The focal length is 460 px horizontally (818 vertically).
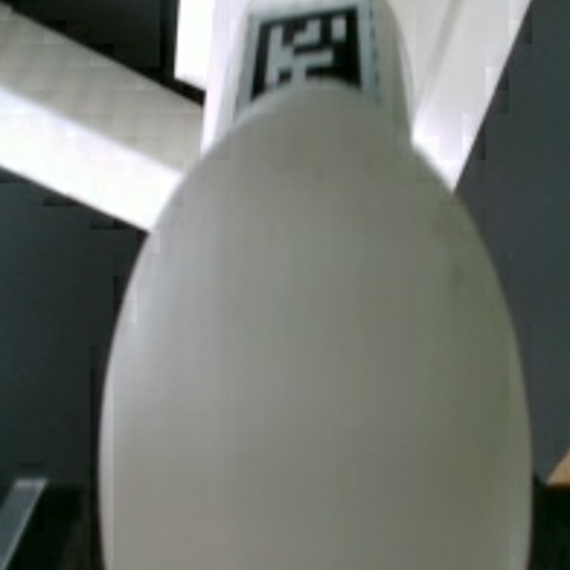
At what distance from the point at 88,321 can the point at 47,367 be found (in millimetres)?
35

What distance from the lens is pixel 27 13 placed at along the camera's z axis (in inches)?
7.07

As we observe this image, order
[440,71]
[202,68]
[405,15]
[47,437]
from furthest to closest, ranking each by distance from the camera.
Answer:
[47,437], [202,68], [440,71], [405,15]

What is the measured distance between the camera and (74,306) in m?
0.239

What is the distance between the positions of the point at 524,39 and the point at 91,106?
16.8cm

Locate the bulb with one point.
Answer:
(315, 359)

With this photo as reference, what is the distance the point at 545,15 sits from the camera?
0.180m

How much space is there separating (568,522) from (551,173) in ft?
0.486

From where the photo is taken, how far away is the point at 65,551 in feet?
0.273

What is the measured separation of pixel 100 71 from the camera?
0.177 meters

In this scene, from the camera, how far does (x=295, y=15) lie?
10.7cm

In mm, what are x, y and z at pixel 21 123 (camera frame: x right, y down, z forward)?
(-93, -32, 161)

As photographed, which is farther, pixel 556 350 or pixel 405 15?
pixel 556 350

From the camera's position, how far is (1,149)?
16.5cm

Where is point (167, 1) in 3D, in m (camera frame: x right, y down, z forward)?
(-0.046, -0.062, 0.178)

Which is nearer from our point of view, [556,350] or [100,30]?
[100,30]

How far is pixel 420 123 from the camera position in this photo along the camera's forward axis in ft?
0.540

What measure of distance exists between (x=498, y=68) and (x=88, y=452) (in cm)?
25.4
